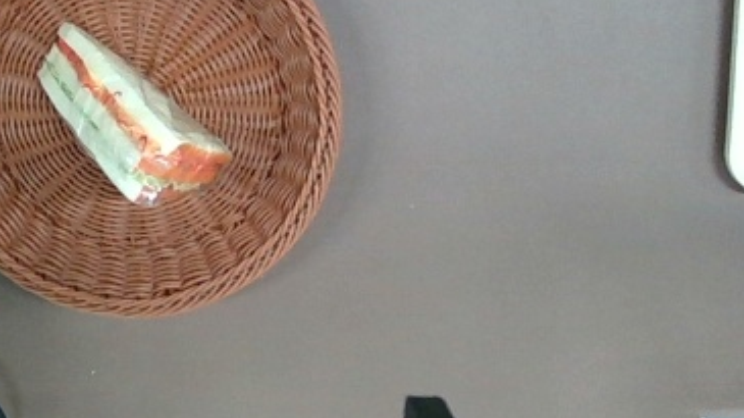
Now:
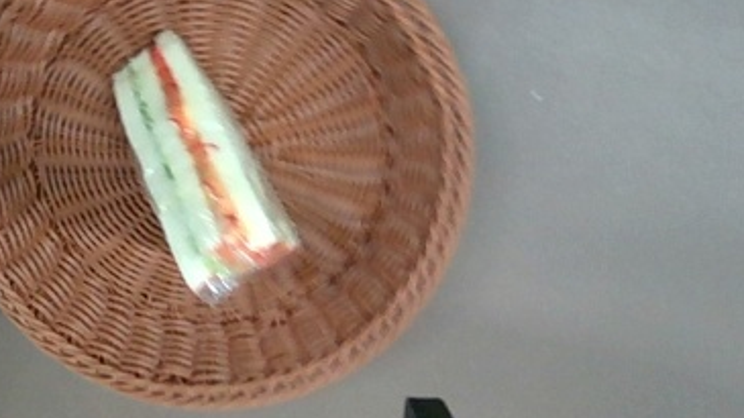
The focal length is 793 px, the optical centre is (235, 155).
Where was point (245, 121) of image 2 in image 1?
[150, 71]
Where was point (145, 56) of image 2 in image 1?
[55, 48]
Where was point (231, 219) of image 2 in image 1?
[144, 139]
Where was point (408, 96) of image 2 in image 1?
[267, 7]
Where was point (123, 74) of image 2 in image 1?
[44, 68]
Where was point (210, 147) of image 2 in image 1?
[116, 94]
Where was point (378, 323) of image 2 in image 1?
[306, 191]
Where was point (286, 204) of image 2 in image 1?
[207, 125]
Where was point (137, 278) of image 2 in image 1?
[117, 227]
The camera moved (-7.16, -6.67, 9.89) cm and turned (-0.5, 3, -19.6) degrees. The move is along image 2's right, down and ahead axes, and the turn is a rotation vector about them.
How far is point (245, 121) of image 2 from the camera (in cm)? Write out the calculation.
Same point in image 1: (150, 71)
Lens distortion: small
With the camera's turn undone = (150, 71) rotated by (0.5, -3, 19.6) degrees = (143, 33)
Disparity in x = 143 − 245 = -102 px
Pixels from centre = 143 − 235 = -92 px
Depth = (focal length × move right − pixels from centre × move ahead) ÷ disparity = (793 × (-7.16) − (-92) × 9.89) ÷ (-102) = (-5677.88 − (-909.88)) ÷ (-102) = -4768 ÷ (-102) = 46.7 cm
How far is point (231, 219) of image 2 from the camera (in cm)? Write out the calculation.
Same point in image 1: (144, 139)
Lens distortion: small
With the camera's turn undone = (144, 139) rotated by (0.5, -3, 19.6) degrees = (114, 95)
Disparity in y = 95 − 219 = -124 px
Pixels from centre = 95 − 155 = -60 px
Depth = (focal length × move down − pixels from centre × move ahead) ÷ disparity = (793 × (-6.67) − (-60) × 9.89) ÷ (-124) = (-5289.31 − (-593.4)) ÷ (-124) = -4695.91 ÷ (-124) = 37.9 cm
